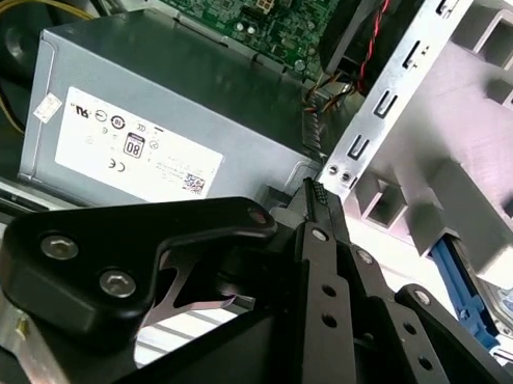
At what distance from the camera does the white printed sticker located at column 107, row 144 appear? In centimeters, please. About 20.3 centimetres.
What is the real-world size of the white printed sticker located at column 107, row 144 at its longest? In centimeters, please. About 7.7 centimetres.
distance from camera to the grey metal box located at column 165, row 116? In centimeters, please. About 19.5 centimetres.
